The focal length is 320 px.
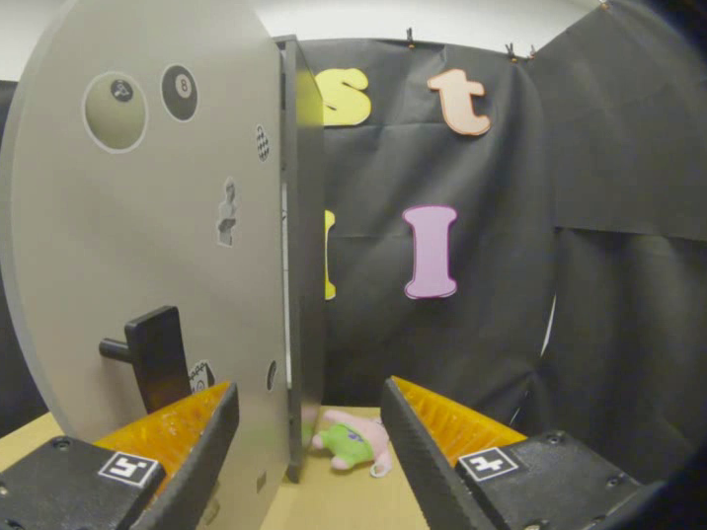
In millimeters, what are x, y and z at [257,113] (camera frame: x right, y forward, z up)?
(-102, 310, 199)

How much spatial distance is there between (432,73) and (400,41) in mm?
194

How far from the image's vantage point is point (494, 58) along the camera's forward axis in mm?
839

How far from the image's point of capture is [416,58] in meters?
0.87

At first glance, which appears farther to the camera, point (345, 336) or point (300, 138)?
point (345, 336)

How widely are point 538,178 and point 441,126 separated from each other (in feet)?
1.26

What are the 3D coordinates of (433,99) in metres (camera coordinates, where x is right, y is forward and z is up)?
(0.292, 0.890, 0.617)

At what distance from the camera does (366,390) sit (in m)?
1.02

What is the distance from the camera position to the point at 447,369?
1.01 meters

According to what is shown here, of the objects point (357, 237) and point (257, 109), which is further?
point (357, 237)

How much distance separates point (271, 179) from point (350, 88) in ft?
2.50

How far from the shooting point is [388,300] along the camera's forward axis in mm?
980

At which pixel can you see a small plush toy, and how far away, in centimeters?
(353, 441), 60.4 centimeters

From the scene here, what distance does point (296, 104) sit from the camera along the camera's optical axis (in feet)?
1.27

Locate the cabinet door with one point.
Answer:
(141, 228)

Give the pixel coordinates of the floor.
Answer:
(328, 524)

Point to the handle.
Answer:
[153,357]

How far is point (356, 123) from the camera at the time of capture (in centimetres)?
91.3

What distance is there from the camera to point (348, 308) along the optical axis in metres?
0.98

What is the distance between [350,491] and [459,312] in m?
0.69
